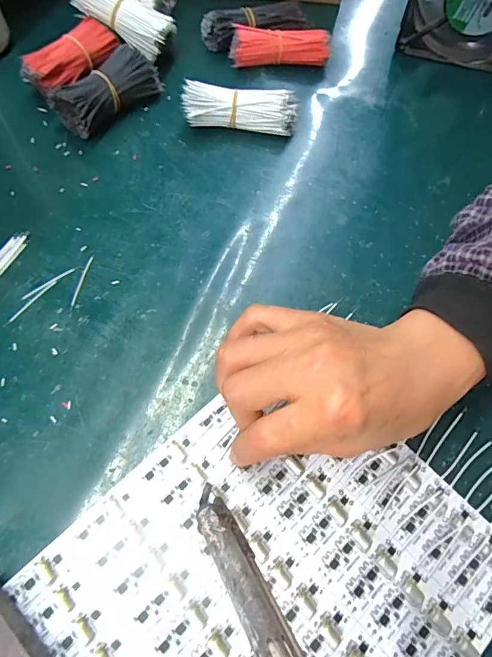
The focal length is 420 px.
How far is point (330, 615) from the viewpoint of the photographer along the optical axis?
224 millimetres

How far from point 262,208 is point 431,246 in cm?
13.7

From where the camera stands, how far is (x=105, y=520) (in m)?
0.241

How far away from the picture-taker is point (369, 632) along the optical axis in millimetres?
221

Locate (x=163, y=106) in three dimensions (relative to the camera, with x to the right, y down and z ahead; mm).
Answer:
(-76, -206, 387)

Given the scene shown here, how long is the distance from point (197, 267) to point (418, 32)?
32.3 cm

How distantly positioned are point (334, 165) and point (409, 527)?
0.928ft

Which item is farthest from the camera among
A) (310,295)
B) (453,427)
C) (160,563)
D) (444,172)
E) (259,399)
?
(444,172)

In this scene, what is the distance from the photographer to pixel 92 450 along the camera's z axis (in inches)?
10.15

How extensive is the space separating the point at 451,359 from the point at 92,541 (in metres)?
0.222

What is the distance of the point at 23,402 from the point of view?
26.8 cm

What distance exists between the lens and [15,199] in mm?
335

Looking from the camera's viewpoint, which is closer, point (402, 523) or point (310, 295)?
point (402, 523)

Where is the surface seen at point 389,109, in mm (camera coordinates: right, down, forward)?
(134, -203, 387)

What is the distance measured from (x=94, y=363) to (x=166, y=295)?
0.226ft

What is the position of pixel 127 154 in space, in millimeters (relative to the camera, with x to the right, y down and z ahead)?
(-102, -150, 361)

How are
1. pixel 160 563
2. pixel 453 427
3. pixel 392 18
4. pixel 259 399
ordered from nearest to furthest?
pixel 259 399 < pixel 160 563 < pixel 453 427 < pixel 392 18

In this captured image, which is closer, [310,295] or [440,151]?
[310,295]

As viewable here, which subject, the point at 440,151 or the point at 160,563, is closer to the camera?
the point at 160,563

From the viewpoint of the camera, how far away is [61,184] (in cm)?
34.4

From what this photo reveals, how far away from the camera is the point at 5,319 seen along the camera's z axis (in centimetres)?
29.3

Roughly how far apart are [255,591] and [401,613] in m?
0.114

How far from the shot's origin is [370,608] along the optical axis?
0.226 metres
